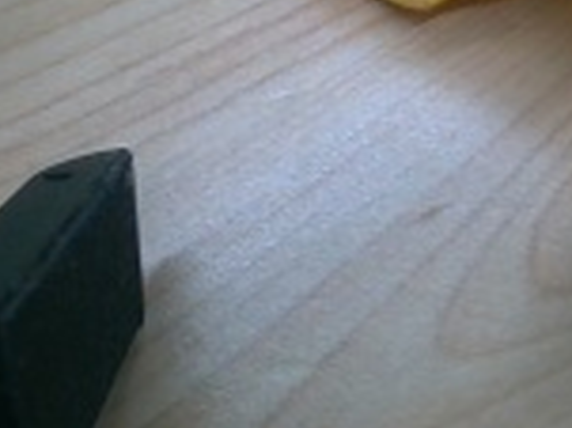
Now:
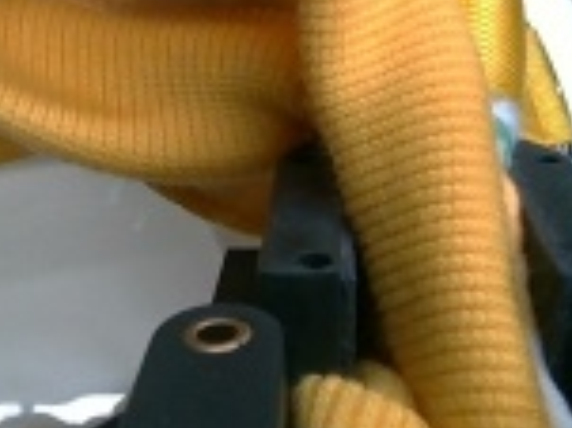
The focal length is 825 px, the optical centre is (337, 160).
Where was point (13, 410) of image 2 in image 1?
out of view
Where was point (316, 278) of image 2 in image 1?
on the gripper
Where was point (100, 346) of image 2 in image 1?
out of view
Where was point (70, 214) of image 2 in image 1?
out of view
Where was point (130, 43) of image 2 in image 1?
out of view
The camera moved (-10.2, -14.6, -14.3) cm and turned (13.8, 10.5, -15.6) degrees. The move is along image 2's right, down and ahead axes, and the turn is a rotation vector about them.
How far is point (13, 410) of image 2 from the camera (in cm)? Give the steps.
Match in image 1: out of view, so can't triangulate
Depth by eye ≈ 24.9 cm
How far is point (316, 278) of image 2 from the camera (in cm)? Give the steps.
Match in image 1: it moves with the camera, so can't triangulate
Depth by eye ≈ 7.6 cm
